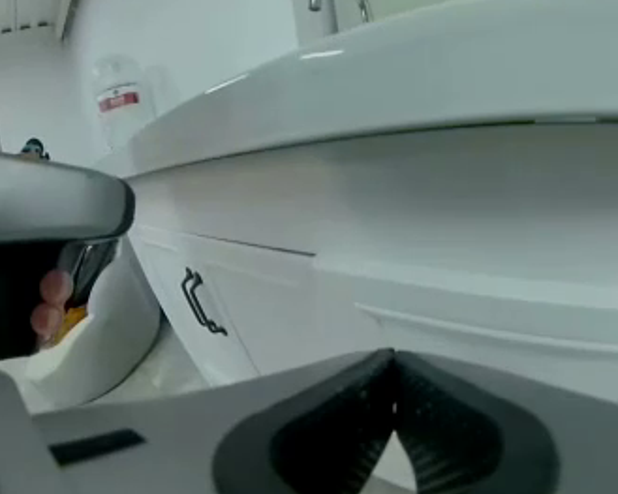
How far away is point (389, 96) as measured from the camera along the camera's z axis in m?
0.105

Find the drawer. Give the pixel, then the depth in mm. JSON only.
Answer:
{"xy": [549, 243], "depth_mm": 115}

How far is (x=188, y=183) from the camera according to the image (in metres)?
0.353

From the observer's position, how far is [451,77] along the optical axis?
85 mm

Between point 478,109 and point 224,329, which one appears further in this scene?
point 224,329

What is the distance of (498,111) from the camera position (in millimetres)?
78

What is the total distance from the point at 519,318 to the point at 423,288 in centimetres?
6.4

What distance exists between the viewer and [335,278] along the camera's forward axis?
23.2 cm

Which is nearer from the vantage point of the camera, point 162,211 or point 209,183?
point 209,183

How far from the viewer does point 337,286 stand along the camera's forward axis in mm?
236

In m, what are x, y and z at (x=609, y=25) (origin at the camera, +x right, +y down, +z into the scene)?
(0.087, -0.071, 0.039)

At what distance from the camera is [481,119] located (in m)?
0.085

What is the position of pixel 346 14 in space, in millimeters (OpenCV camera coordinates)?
(64, -695, 699)

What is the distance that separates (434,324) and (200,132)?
0.736ft

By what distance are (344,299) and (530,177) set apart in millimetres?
172

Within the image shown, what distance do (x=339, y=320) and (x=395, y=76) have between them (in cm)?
21.8

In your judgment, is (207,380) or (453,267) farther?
(207,380)

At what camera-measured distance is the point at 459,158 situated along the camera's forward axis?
0.131 m
